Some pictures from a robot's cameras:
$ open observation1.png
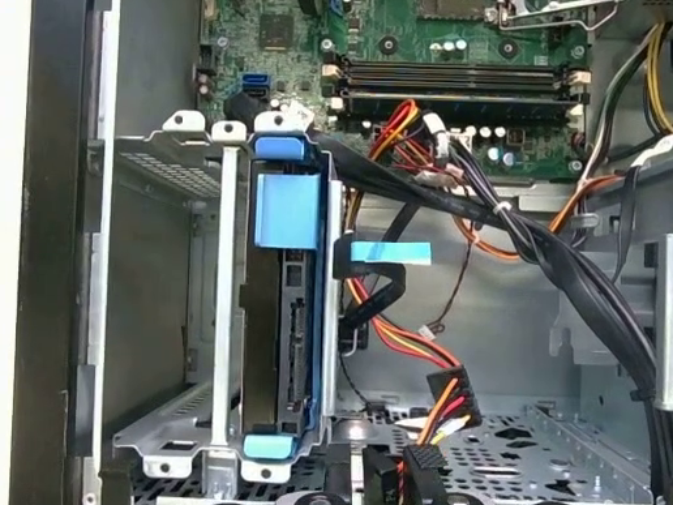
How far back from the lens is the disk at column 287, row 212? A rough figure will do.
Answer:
Roughly 18 centimetres.
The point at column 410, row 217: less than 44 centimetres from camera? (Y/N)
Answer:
Y
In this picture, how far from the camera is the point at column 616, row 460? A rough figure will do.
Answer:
I'd estimate 23 centimetres.
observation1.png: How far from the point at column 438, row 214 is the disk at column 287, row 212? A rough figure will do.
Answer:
Close to 18 centimetres.
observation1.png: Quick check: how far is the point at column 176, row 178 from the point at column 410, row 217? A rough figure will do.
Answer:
I get 13 centimetres.
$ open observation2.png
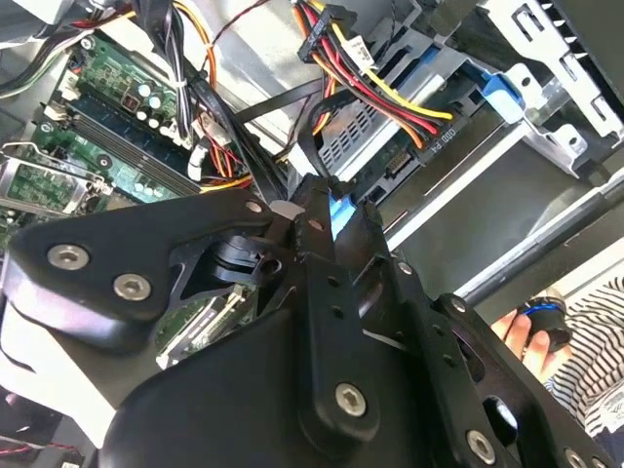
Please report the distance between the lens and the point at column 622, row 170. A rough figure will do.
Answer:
Estimated at 15 centimetres.
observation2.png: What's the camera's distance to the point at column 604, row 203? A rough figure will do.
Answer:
The point at column 604, row 203 sits about 16 centimetres away.
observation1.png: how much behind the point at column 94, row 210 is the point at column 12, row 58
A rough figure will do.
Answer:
It's 18 centimetres farther away.
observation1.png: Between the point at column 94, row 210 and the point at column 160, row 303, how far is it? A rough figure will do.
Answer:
Straight line: 12 centimetres.
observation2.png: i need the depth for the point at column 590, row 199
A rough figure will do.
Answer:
16 centimetres, roughly.
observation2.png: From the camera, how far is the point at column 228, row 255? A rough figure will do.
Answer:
Estimated at 10 centimetres.
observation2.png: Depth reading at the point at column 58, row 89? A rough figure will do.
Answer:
It's roughly 26 centimetres from the lens.
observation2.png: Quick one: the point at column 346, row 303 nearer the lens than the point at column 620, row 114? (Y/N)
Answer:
Y
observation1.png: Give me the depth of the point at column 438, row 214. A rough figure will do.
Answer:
Around 34 centimetres.
